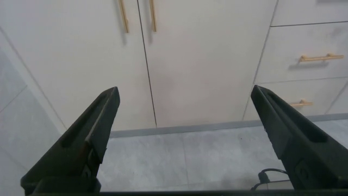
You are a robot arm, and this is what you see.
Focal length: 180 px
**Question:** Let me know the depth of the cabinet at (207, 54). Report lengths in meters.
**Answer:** Approx. 0.612 meters

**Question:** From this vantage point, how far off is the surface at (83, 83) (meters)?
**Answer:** Approx. 0.642 meters

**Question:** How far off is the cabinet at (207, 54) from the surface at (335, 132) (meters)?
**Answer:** Approx. 0.846 meters

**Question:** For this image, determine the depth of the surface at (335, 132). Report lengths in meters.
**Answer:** Approx. 0.901 meters

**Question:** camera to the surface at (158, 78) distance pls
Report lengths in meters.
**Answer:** Approx. 0.659 meters

